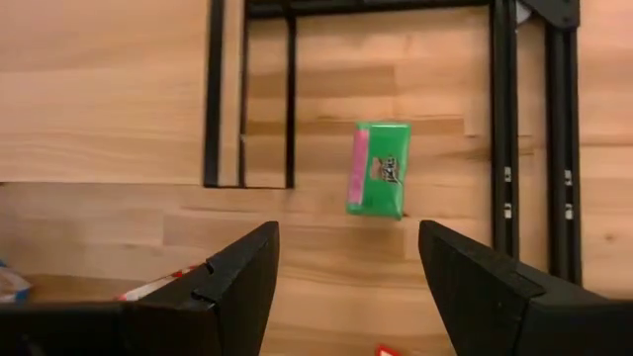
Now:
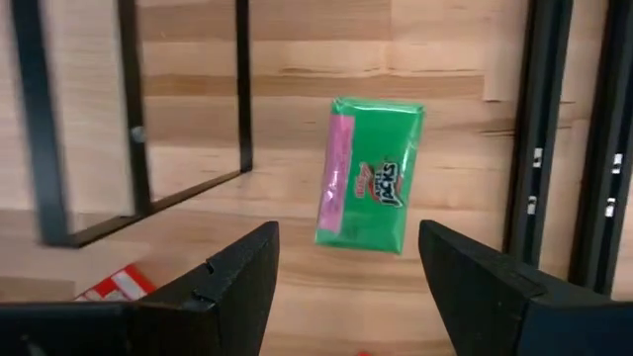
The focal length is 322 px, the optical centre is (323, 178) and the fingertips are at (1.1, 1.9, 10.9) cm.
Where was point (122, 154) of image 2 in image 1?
[234, 149]
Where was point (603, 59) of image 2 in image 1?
[548, 105]
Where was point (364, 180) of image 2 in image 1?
[376, 168]
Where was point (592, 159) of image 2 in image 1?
[551, 175]
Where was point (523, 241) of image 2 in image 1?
[505, 241]
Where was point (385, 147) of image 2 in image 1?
[388, 148]
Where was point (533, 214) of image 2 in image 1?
[510, 217]
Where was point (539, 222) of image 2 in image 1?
[515, 225]
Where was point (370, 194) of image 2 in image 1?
[380, 177]
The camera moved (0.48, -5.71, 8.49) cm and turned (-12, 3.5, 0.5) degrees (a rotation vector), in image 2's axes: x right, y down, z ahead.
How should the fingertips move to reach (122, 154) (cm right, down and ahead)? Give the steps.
Match in image 1: (234, 149)
Lens distortion: small
Corrected for the turn = (234, 149) rotated by (12, -3.5, -0.5) degrees = (207, 78)
Shift in x = 207 - 122 = 85 px
Pixels from centre = 207 - 323 = -116 px
Depth = (focal length · move right - pixels from centre · move ahead) / shift = (322 · 0.48 - (-116) · 8.49) / 85 = (154.56 - (-984.84)) / 85 = 1139.4 / 85 = 13.4 cm
Right of the camera = (x - centre x) · depth / focal length = (122 - 323) · 13.4 / 322 = -8.4 cm
Down from the camera = (y - centre y) · depth / focal length = (154 - 178) · 13.4 / 322 = -1.0 cm
Offset = (right, down, depth) - fingertips = (-8.4, -1.0, 13.4) - (1.1, 1.9, 10.9) = (-9.5, -2.9, 2.5) cm
Would closing now pinch that exact spot? no
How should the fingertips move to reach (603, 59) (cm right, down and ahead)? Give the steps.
Match in image 1: (548, 105)
Lens distortion: small
Corrected for the turn = (548, 105) rotated by (12, -3.5, -0.5) degrees = (534, 32)
Shift in x = 534 - 603 = -69 px
Pixels from centre = 534 - 323 = 211 px
Depth = (focal length · move right - pixels from centre · move ahead) / shift = (322 · 0.48 - 211 · 8.49) / (-69) = (154.56 - 1791.39) / (-69) = -1636.83 / (-69) = 23.7 cm
Right of the camera ≈ 20.9 cm
Down from the camera ≈ -8.9 cm
Offset = (right, down, depth) - fingertips = (20.9, -8.9, 23.7) - (1.1, 1.9, 10.9) = (19.8, -10.8, 12.8) cm
Would closing now pinch that exact spot? no
